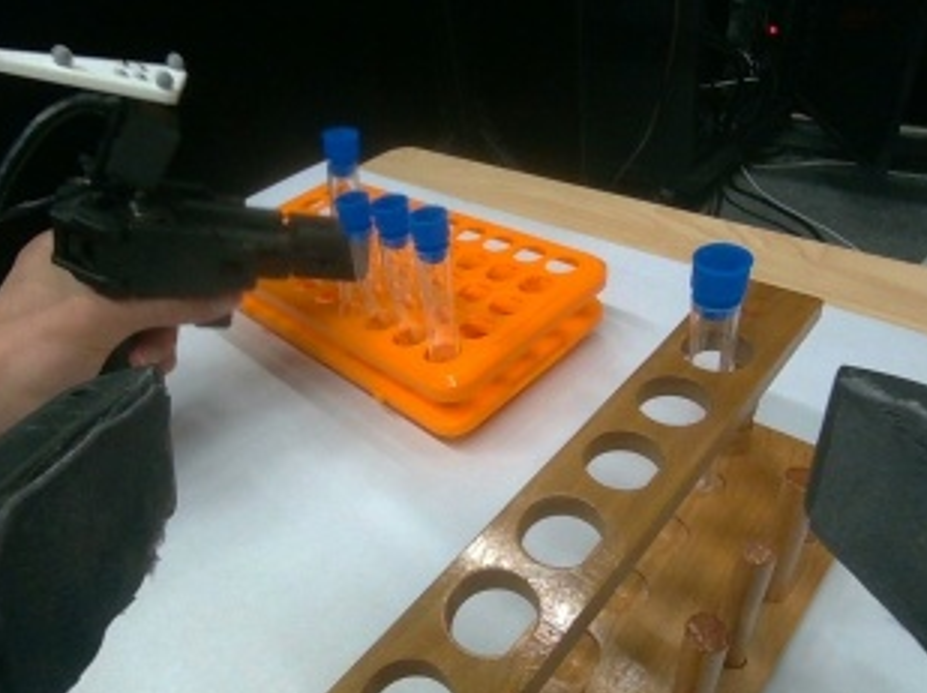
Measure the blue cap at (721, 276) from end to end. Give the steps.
Physical size ≈ 1.9 cm
Opposite edges: (721, 244), (721, 307)
Apparent size = 307 - 244 = 63 px
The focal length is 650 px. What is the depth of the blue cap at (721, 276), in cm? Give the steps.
Distance from the camera = focal length * physical size / apparent size = 650 * 1.9 / 63 = 19.6 cm
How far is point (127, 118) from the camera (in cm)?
25.1
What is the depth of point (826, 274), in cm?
41.1
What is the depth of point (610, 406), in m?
0.205
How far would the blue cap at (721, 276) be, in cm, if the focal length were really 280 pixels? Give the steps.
Distance from the camera = focal length * physical size / apparent size = 280 * 1.9 / 63 = 8.4 cm
